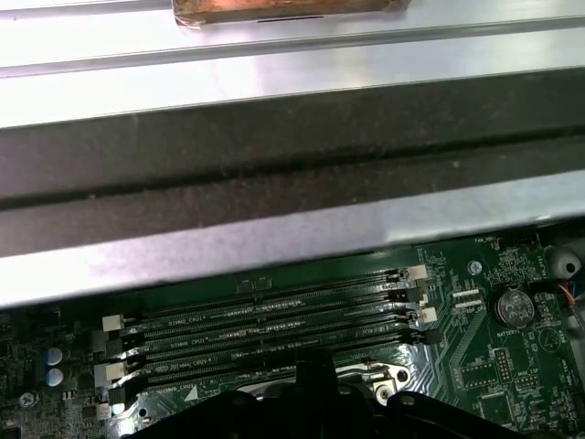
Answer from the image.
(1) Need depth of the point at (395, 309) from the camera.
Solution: 184mm
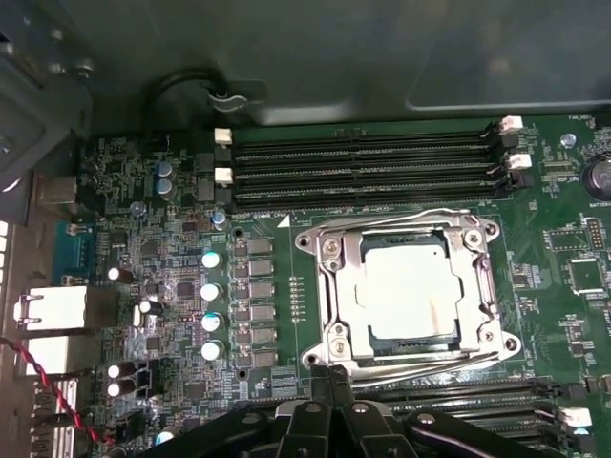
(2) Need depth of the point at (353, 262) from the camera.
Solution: 178mm
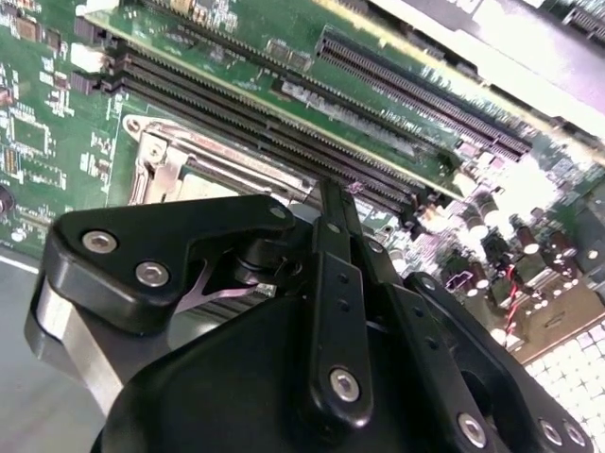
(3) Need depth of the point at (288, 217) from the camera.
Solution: 116mm
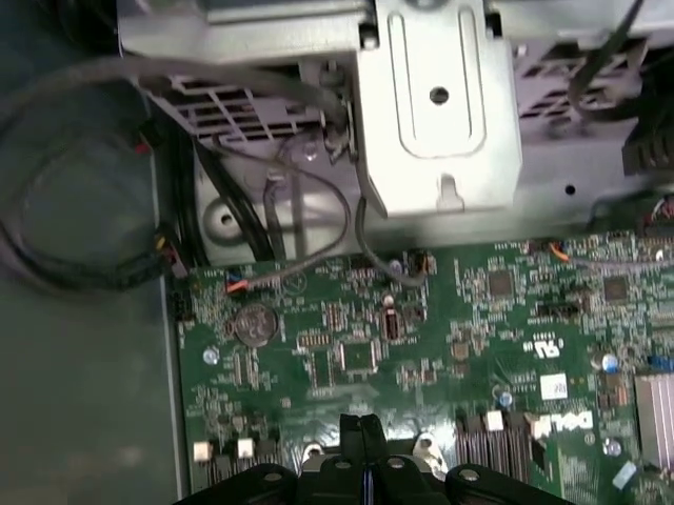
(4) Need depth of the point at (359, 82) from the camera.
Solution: 127mm
